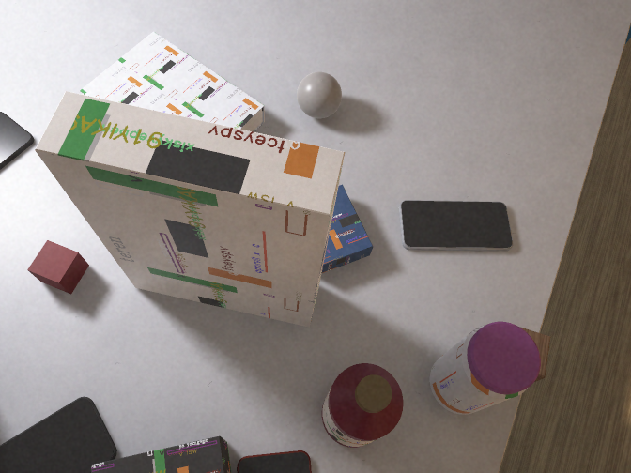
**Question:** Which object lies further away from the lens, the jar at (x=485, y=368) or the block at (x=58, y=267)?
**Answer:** The block

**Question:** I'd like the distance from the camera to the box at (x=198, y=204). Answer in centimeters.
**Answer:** 40.2 cm

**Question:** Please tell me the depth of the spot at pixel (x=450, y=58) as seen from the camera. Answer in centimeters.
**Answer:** 82.1 cm

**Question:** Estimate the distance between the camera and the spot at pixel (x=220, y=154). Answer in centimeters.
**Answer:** 38.8 cm

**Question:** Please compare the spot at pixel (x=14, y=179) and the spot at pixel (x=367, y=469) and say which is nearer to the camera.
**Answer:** The spot at pixel (x=367, y=469)

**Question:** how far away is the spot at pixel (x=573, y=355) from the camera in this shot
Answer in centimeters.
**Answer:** 93.7 cm

